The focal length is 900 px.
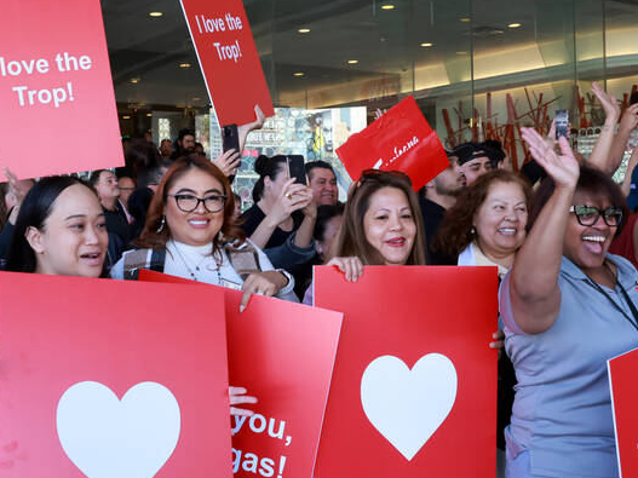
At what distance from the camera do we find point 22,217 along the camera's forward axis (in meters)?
2.33

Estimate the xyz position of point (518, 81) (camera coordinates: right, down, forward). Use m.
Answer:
(2.17, -1.72, 10.20)

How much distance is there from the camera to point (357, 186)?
9.61 feet

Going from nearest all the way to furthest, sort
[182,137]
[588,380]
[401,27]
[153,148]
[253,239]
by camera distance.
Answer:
[588,380]
[253,239]
[153,148]
[182,137]
[401,27]

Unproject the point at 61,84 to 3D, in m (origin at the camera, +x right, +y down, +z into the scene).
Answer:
(-0.98, -0.58, 3.36)

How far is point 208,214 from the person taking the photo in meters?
2.83

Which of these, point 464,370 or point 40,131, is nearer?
point 464,370

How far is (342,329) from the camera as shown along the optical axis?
232 centimetres

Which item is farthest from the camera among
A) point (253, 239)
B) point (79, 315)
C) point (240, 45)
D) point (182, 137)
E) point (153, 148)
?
point (182, 137)

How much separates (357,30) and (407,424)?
675 centimetres

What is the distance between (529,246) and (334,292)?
0.50 meters

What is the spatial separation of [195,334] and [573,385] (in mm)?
1024

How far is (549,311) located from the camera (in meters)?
2.28

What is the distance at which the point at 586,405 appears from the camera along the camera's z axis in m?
2.39

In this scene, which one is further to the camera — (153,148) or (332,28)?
(332,28)

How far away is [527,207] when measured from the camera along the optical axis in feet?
9.42

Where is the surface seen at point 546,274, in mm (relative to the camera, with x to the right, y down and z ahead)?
(530, 84, 2170)

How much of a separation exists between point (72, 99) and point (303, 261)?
1.13 metres

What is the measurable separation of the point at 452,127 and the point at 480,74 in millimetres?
725

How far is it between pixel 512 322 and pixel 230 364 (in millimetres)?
753

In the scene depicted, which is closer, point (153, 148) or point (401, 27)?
point (153, 148)

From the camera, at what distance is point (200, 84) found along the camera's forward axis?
7.60 meters

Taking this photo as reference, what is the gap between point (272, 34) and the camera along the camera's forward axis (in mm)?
8071
